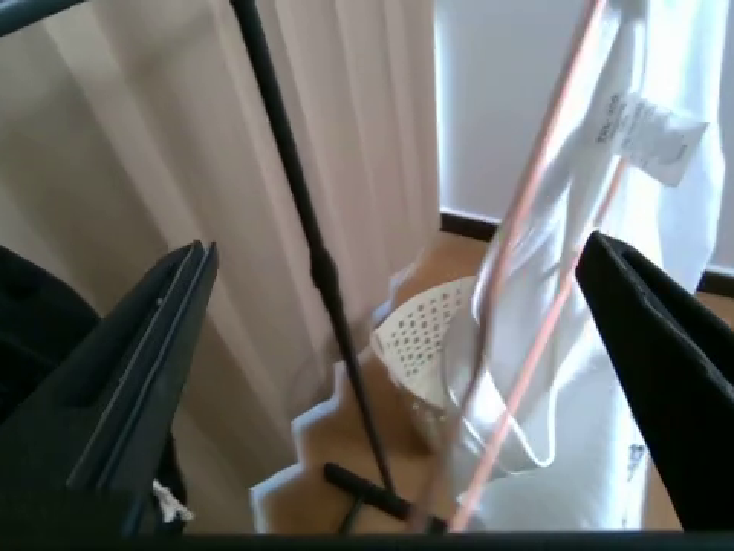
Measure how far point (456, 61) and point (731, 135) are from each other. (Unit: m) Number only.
0.64
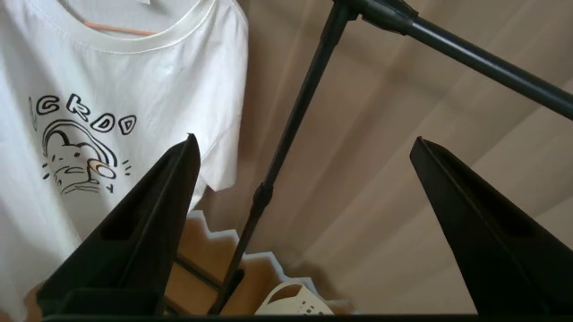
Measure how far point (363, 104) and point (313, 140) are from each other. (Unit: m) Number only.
0.18
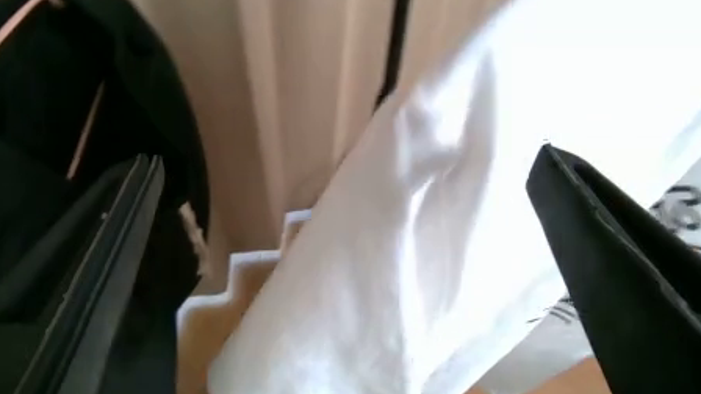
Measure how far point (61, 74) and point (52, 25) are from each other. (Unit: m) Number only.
0.04
